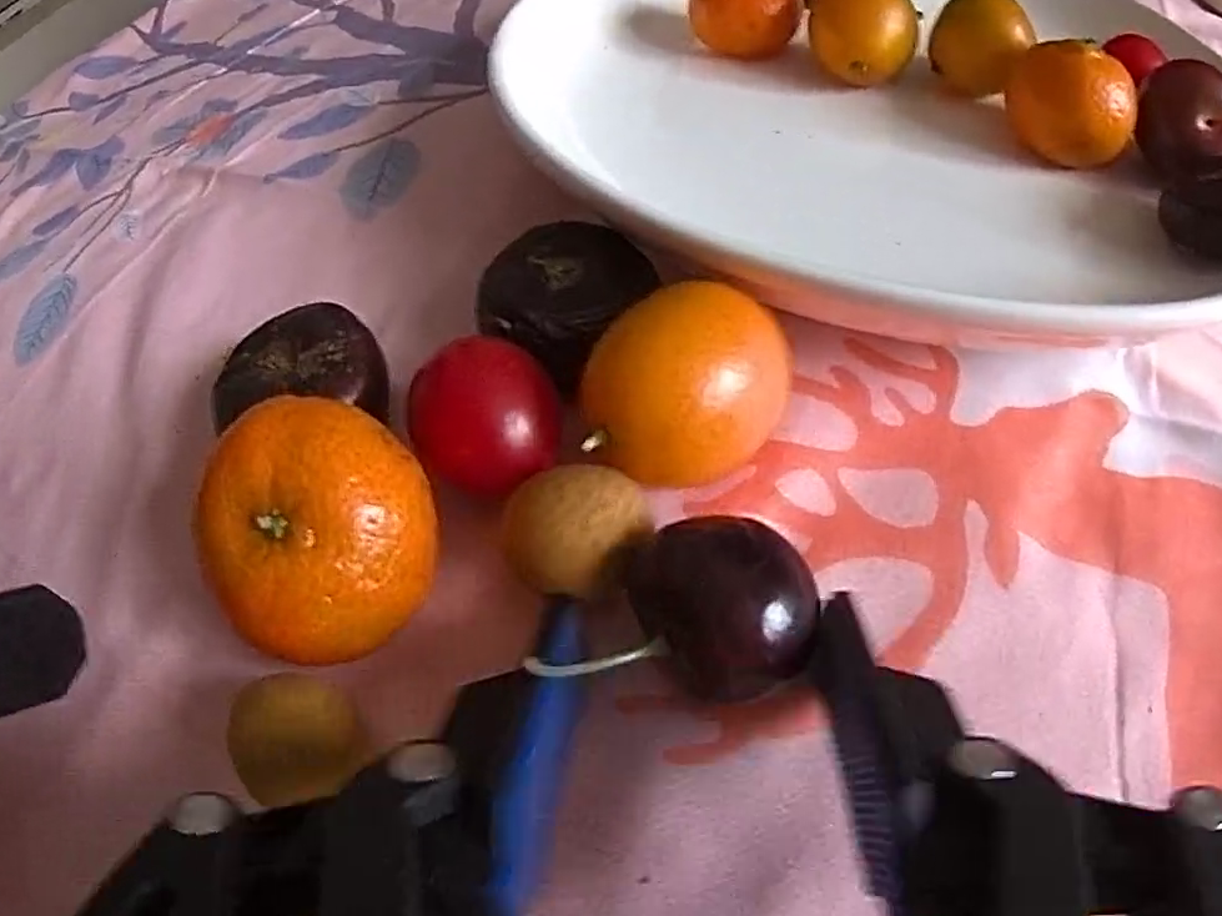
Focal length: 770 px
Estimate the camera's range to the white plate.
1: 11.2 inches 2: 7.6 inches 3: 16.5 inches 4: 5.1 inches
2
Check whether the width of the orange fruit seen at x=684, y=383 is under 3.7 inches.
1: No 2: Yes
2
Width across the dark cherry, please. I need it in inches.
1.0 inches
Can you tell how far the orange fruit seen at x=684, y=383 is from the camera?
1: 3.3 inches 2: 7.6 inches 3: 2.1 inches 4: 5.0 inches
4
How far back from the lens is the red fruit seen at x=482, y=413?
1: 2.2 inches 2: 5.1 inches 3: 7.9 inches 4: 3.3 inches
2
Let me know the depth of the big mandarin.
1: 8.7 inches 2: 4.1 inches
2
